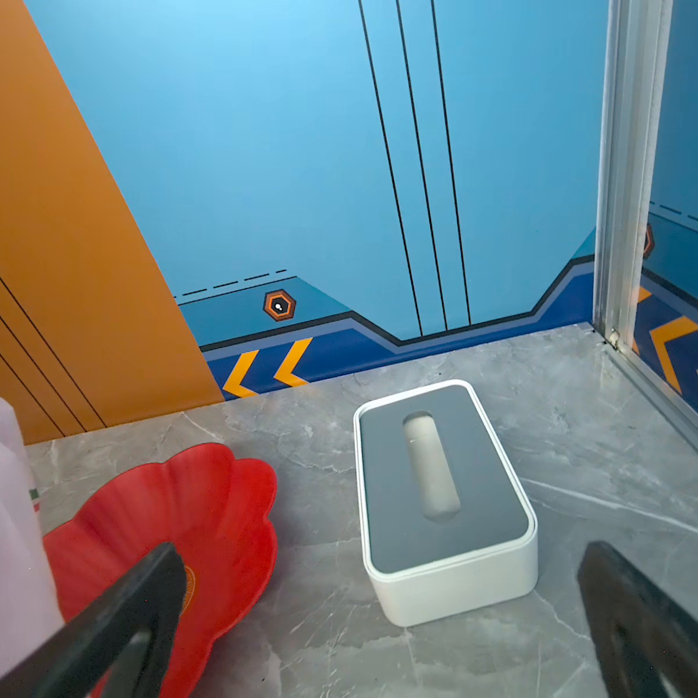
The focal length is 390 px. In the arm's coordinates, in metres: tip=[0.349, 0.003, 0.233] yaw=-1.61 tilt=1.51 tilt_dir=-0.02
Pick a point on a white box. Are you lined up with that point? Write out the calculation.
White box: at (448, 565)
Where the gripper would land if lowered straight down: below the picture
Offset right in the picture: about 0.007 m
Offset up in the picture: about 0.096 m
Picture right, in the arm's axes = (cos(yaw), sin(yaw)) = (cos(-1.61), sin(-1.61)) = (-0.039, -0.999)
Picture up, in the arm's axes = (-sin(yaw), cos(yaw)) = (0.999, -0.039)
Move = offset right * picture right + offset up * picture up = 0.007 * (-0.039, -0.999) + 0.096 * (0.999, -0.039) = (0.096, -0.011) m
Goal = tip + move = (0.349, 0.003) + (0.096, -0.011) = (0.445, -0.008) m
Length of the move = sqrt(0.096^2 + (-0.011)^2) = 0.097 m
Lined up (within 0.02 m)? 0.097 >= 0.02, so no
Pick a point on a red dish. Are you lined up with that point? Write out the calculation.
Red dish: at (196, 500)
Where the gripper would land if lowered straight down: below the picture
Offset right in the picture: about -0.245 m
Offset up in the picture: about 0.220 m
Picture right, in the arm's axes = (cos(yaw), sin(yaw)) = (cos(-1.61), sin(-1.61)) = (-0.039, -0.999)
Picture up, in the arm's axes = (-sin(yaw), cos(yaw)) = (0.999, -0.039)
Move = offset right * picture right + offset up * picture up = -0.245 * (-0.039, -0.999) + 0.220 * (0.999, -0.039) = (0.229, 0.236) m
Goal = tip + move = (0.349, 0.003) + (0.229, 0.236) = (0.578, 0.239) m
Length of the move = sqrt(0.229^2 + 0.236^2) = 0.329 m
Lined up (within 0.02 m)? 0.329 >= 0.02, so no
